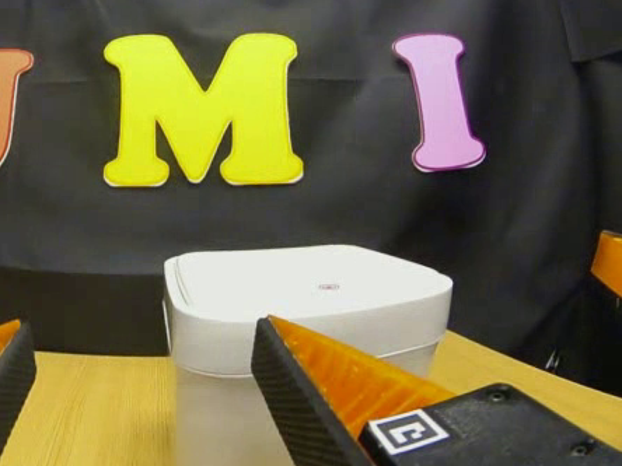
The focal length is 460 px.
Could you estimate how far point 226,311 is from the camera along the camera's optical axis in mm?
251

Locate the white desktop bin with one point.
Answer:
(306, 298)

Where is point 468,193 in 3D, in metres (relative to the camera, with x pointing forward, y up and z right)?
(0.842, 0.068, 0.313)

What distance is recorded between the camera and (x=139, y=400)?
557 millimetres

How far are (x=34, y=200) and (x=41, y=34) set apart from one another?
1.096ft

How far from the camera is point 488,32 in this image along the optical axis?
0.800 m

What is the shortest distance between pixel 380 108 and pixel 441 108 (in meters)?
0.128

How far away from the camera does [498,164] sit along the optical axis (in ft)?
2.741

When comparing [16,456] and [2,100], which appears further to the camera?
[2,100]

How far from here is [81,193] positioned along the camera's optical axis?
641 mm

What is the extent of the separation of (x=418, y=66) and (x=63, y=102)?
2.106ft

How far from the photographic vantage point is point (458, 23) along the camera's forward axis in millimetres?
790

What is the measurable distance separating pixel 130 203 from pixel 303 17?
487mm

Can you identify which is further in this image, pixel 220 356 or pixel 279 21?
pixel 279 21

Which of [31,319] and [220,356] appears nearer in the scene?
[220,356]

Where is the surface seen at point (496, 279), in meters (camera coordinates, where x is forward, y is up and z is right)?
(0.860, -0.122, 0.386)

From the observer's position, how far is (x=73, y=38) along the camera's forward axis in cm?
60.2

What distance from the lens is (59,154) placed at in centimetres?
62.1
